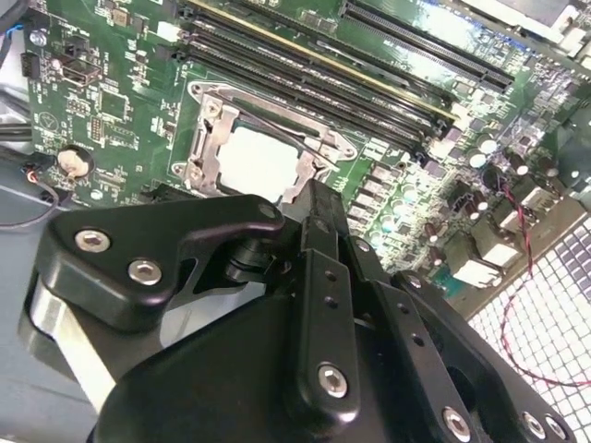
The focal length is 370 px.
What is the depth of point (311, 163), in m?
0.220
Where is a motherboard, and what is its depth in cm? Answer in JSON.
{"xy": [416, 105], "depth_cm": 19.7}
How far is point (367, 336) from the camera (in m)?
0.089
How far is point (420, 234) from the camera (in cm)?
25.0
